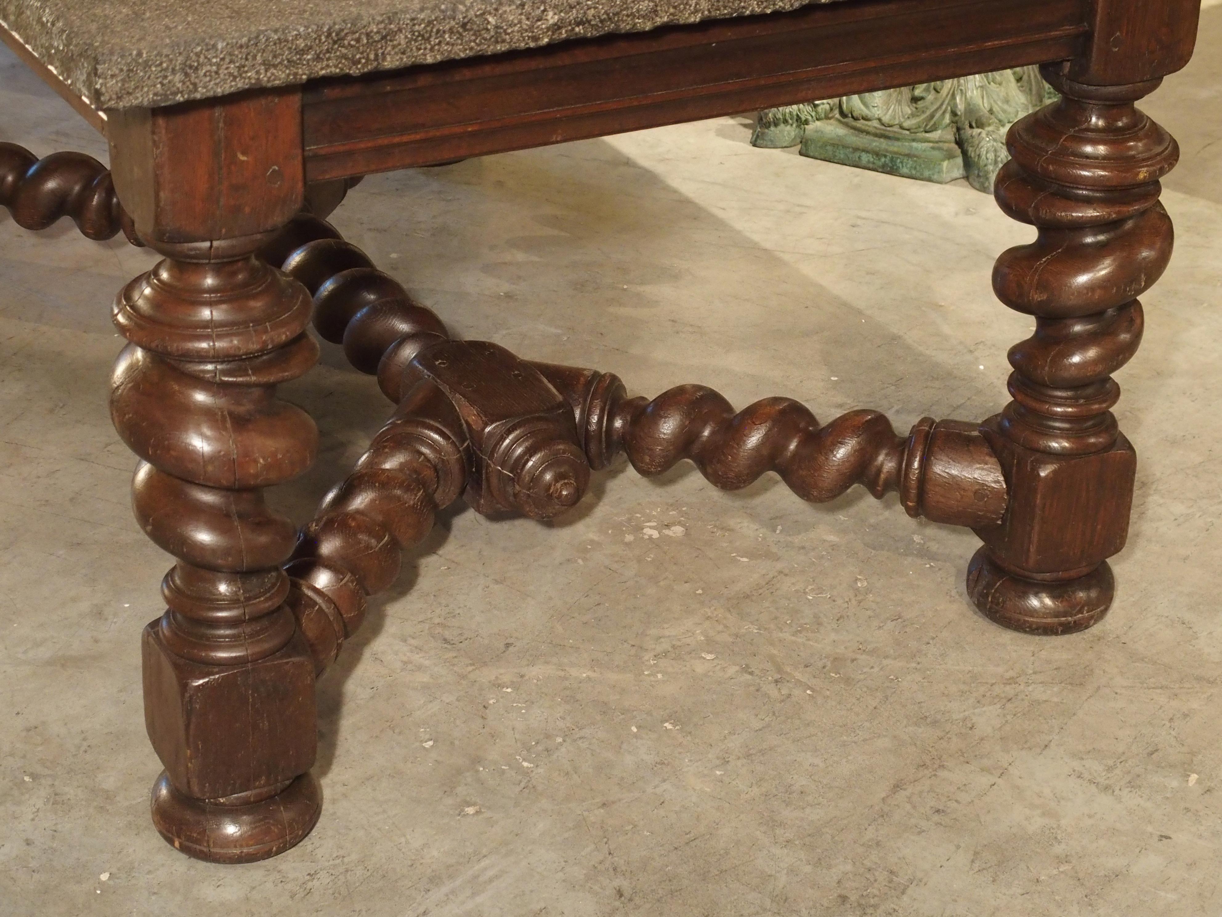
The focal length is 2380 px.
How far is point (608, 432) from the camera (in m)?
2.52
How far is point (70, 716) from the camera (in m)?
2.31
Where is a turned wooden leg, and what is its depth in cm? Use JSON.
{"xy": [219, 466], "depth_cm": 197.0}
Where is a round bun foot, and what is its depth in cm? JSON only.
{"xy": [237, 821], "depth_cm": 213.7}
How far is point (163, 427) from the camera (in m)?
1.96
